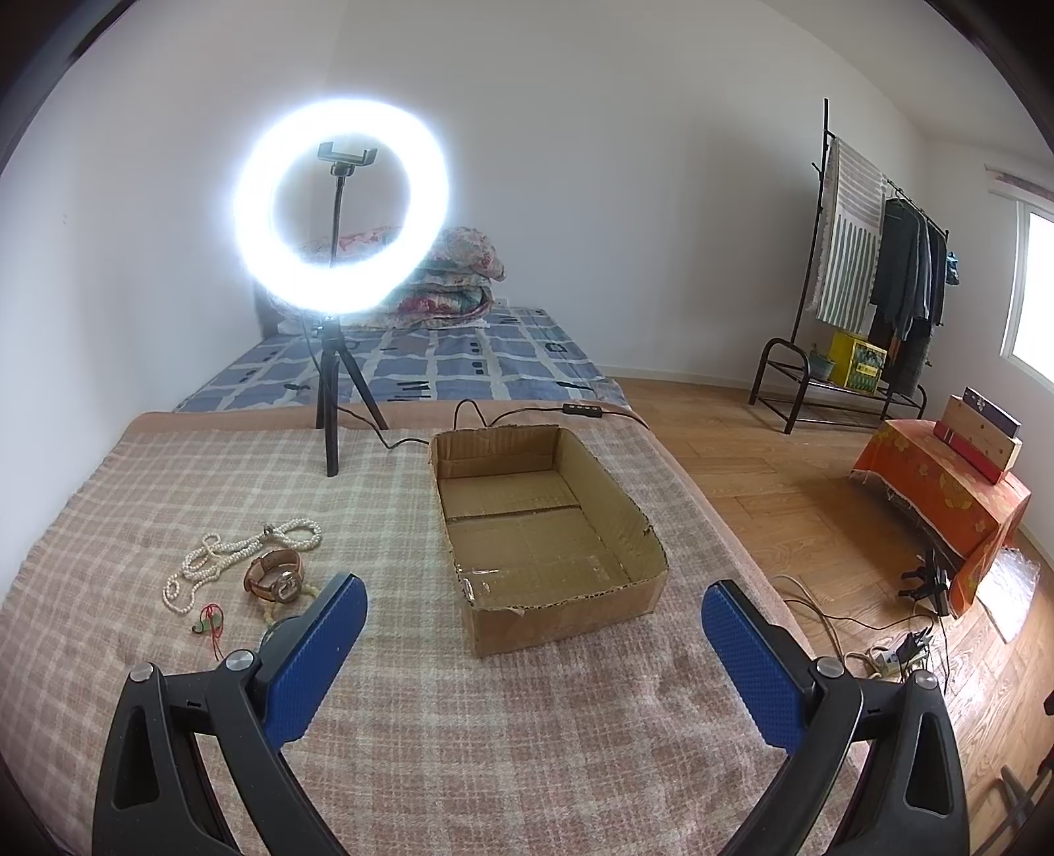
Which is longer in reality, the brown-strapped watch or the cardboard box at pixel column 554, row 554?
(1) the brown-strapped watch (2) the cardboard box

2

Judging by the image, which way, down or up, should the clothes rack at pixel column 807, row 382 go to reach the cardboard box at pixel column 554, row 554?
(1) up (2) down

2

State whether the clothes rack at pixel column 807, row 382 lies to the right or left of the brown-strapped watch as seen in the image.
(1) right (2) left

1

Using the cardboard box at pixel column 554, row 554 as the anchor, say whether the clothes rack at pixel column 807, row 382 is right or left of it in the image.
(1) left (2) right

2

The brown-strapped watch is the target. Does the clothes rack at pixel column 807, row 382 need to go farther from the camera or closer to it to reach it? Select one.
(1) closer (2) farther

1

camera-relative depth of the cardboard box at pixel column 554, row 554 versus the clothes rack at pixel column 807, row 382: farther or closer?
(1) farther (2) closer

2

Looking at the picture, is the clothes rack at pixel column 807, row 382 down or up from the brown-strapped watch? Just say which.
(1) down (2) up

2

